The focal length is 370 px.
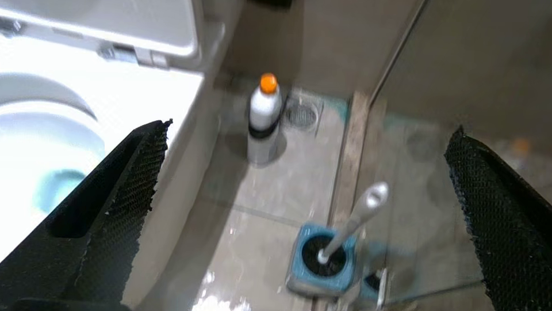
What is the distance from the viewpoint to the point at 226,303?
0.750 metres

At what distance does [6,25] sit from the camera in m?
0.481

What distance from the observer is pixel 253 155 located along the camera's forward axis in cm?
84.6

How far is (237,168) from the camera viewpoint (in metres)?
0.882

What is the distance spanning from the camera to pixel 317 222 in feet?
2.777

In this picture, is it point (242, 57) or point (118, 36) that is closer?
point (118, 36)

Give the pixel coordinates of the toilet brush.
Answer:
[357, 219]

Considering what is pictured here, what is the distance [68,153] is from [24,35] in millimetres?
185

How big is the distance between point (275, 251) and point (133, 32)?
53.4 centimetres

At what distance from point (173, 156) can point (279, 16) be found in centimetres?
46.8

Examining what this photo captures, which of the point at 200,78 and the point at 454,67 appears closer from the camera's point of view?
the point at 200,78

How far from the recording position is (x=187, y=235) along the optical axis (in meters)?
0.802

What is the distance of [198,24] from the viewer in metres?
0.425

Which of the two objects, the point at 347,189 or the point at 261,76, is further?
the point at 261,76

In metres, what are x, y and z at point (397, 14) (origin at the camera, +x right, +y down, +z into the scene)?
(0.238, -0.277, 0.725)

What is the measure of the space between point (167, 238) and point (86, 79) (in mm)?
355

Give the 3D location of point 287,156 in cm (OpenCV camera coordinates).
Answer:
(2.7, 0.3, 91.2)

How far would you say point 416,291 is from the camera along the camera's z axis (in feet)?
1.230
